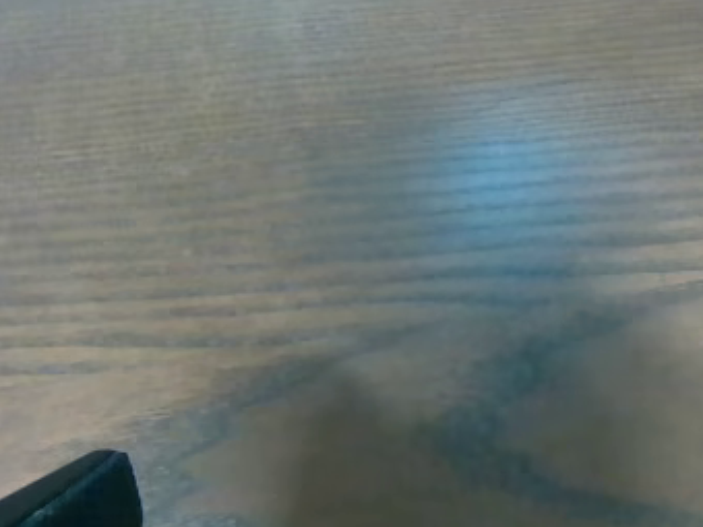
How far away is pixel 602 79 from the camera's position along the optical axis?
23.3 centimetres

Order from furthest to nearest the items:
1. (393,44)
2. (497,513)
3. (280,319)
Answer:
(393,44), (280,319), (497,513)

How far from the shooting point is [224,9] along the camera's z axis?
265mm

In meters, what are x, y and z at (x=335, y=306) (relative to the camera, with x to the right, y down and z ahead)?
(-0.004, 0.013, 0.207)

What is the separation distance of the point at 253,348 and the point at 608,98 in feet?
0.487

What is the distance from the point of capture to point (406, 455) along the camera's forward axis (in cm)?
18.6

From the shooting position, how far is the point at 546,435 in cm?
18.4

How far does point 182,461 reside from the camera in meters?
0.193

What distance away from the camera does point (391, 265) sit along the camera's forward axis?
0.211 meters

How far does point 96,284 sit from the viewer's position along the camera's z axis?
0.220 meters

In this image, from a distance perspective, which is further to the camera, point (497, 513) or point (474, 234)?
point (474, 234)

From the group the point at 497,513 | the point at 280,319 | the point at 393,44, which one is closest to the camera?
the point at 497,513

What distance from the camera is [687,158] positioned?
21.5 cm

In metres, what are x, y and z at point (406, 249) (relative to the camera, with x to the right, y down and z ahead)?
(0.018, -0.005, 0.213)

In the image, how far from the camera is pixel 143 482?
0.629 ft

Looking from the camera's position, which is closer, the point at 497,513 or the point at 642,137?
the point at 497,513

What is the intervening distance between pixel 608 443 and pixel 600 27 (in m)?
0.155

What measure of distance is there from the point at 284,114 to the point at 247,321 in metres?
0.077

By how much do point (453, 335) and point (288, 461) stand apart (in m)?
0.059

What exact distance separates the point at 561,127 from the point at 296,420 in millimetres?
131

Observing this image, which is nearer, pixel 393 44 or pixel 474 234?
pixel 474 234

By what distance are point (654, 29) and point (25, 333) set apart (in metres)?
0.239

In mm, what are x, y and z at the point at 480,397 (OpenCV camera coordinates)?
(37, 39, 190)
